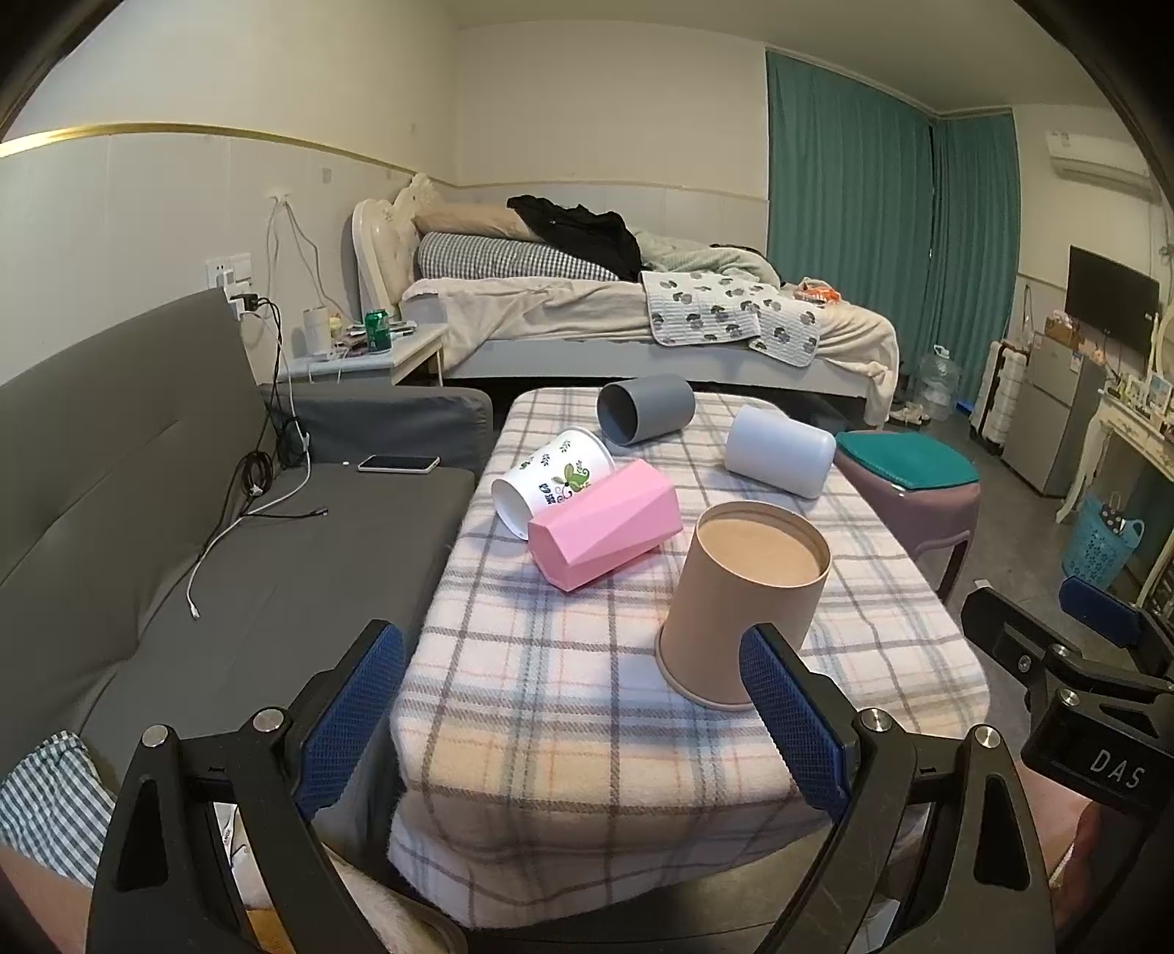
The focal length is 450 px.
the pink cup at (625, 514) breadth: 0.055 metres.
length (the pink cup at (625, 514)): 0.108 metres.
